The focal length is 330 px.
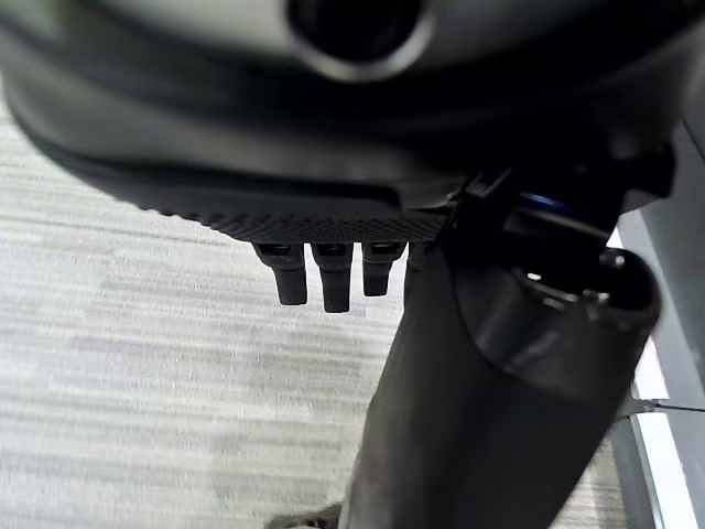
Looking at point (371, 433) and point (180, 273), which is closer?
point (371, 433)

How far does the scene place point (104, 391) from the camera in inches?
22.15

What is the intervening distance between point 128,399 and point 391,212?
2.215 feet

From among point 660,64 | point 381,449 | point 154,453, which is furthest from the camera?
point 154,453

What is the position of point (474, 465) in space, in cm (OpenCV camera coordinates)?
(2.1, 3.7, 6.5)

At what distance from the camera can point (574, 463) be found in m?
0.060

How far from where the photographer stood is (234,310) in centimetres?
63.2

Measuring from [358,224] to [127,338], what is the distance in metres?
0.682

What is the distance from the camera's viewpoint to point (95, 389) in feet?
1.845

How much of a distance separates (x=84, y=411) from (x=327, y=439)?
1.327ft

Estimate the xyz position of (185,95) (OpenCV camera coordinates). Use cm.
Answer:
(-2.5, -2.5, 4.6)

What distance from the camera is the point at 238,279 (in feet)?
2.145

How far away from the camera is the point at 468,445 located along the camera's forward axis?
65mm

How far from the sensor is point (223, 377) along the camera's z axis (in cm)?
58.8

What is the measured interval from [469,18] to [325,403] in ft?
1.990

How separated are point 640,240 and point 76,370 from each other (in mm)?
1111

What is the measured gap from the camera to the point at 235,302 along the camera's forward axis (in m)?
0.637

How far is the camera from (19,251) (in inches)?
24.85

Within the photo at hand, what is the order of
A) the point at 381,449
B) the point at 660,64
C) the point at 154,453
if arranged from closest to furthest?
the point at 660,64 < the point at 381,449 < the point at 154,453

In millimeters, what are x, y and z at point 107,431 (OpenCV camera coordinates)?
(-425, 251, 542)

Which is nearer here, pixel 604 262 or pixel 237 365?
pixel 604 262

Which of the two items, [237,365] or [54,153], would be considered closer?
[54,153]

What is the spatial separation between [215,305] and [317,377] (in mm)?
237
